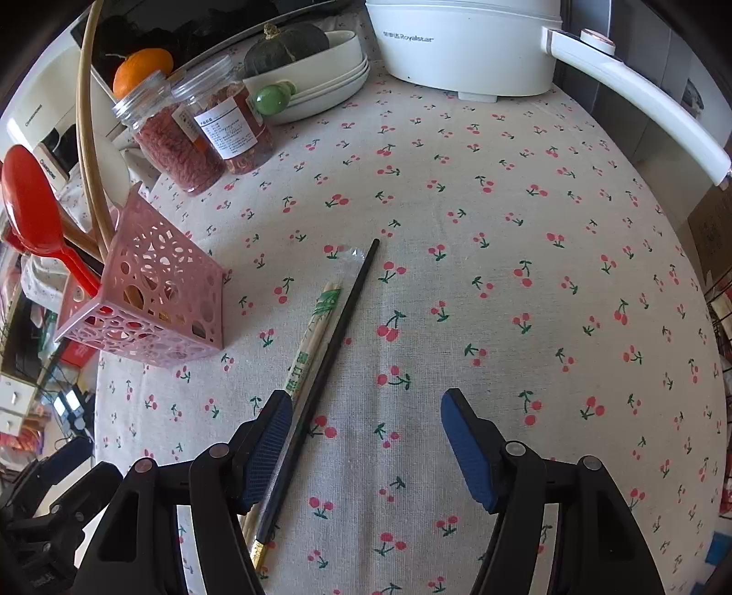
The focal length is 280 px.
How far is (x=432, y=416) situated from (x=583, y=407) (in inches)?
3.36

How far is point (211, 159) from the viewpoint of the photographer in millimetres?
218

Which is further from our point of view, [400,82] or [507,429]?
[400,82]

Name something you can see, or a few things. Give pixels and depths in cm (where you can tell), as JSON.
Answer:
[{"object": "pink lattice holder", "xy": [151, 301], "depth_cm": 11.2}, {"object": "black chopstick", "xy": [330, 347], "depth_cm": 15.1}, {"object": "long handle", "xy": [640, 94]}, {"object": "dark squash", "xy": [286, 47]}]

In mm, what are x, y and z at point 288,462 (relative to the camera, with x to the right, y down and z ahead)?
(-42, 75, 133)

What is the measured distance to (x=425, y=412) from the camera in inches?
5.21

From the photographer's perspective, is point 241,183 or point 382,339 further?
point 241,183

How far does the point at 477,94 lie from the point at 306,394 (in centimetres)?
31.4

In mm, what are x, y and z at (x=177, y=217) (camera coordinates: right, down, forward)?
(-200, -109, 232)

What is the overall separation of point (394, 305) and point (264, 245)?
0.107 metres

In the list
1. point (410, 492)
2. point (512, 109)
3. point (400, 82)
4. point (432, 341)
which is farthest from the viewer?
point (400, 82)

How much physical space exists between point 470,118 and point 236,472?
303mm

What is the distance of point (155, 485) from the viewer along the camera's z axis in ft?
0.173

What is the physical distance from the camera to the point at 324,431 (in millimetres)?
139

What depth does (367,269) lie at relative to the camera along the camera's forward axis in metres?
0.166

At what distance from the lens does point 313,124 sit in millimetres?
237

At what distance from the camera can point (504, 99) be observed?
20.8 cm

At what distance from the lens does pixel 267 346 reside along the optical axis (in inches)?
6.41
